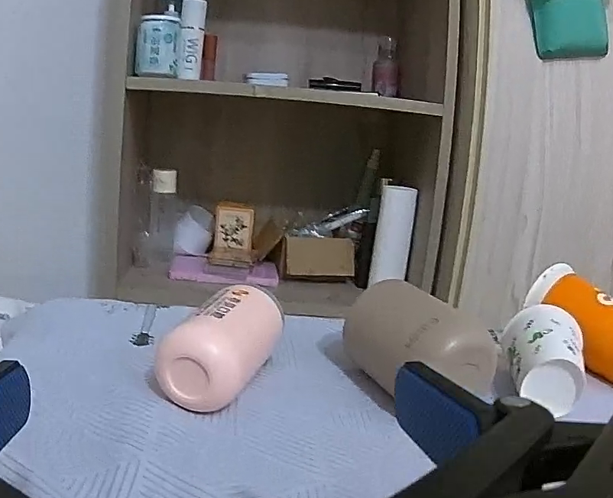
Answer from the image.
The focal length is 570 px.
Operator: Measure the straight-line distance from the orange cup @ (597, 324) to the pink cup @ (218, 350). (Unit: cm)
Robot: Approximately 34.6 cm.
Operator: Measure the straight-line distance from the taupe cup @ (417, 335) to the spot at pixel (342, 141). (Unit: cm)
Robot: Approximately 74.9 cm.
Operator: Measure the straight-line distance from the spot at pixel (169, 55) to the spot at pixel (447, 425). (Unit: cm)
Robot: Approximately 74.4 cm.
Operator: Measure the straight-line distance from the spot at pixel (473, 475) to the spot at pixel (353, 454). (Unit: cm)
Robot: Approximately 27.2 cm.
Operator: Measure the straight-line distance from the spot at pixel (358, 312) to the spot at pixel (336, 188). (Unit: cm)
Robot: Approximately 68.6 cm.
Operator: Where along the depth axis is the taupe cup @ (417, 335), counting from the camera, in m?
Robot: Approximately 0.369 m.
